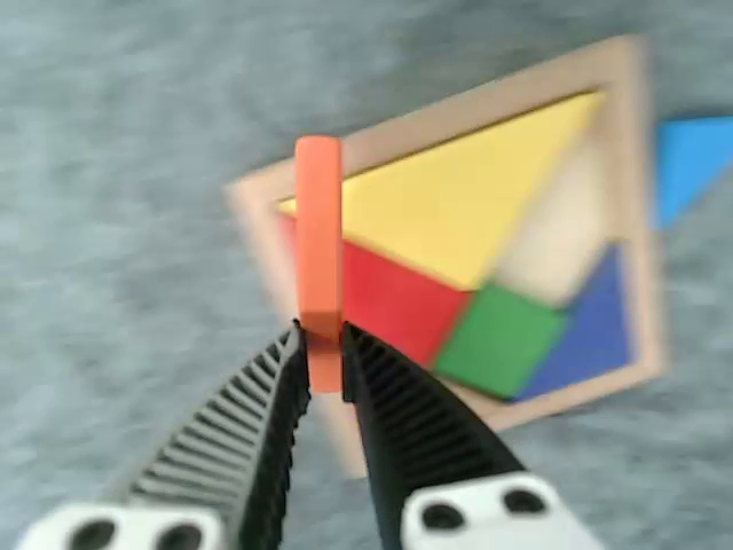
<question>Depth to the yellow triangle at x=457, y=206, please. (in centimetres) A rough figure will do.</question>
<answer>17cm or so.</answer>
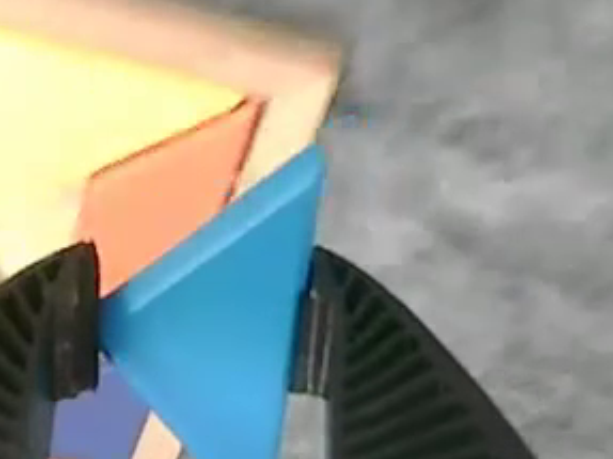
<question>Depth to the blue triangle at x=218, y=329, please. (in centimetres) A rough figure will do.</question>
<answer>12cm or so.</answer>
